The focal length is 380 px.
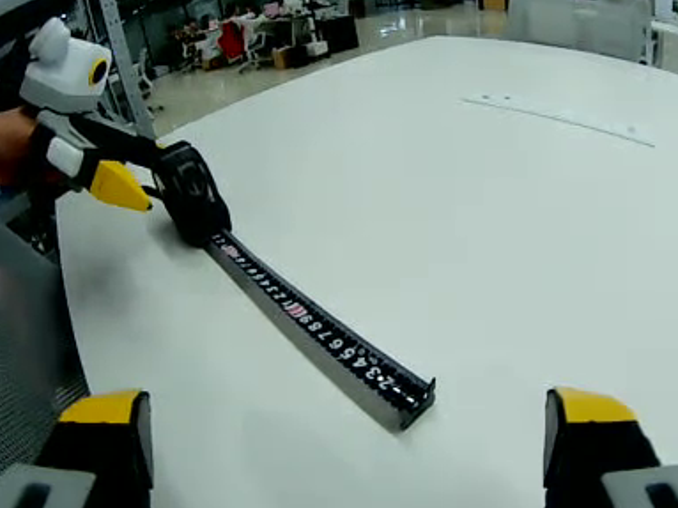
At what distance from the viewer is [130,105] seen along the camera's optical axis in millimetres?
929

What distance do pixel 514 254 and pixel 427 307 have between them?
8.1 centimetres

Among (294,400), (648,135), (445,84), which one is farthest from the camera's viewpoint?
(445,84)

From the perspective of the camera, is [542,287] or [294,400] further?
[542,287]

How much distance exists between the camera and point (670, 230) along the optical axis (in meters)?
0.230

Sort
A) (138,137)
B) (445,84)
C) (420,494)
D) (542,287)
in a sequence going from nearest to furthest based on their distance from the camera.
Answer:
(420,494), (542,287), (138,137), (445,84)

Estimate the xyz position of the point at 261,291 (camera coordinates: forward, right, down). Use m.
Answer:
(0.257, -0.054, 0.026)

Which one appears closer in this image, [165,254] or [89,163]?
[89,163]

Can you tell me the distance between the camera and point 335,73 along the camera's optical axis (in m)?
0.769

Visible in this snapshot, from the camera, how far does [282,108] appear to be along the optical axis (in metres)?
0.617

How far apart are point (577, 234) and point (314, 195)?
0.803 feet

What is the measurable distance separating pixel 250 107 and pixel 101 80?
42.2 centimetres

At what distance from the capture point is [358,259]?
28.1cm

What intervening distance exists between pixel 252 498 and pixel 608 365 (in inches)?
8.08

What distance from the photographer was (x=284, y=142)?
1.601ft

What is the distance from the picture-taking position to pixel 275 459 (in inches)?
6.77

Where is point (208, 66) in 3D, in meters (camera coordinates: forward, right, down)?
(4.999, -2.057, -2.848)

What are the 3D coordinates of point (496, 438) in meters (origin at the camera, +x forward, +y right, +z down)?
(0.159, 0.077, 0.094)

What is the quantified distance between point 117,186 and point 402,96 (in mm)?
479

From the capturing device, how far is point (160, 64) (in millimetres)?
5202

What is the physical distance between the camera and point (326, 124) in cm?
51.2

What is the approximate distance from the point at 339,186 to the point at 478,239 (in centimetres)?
15.5

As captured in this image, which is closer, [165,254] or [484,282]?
[484,282]
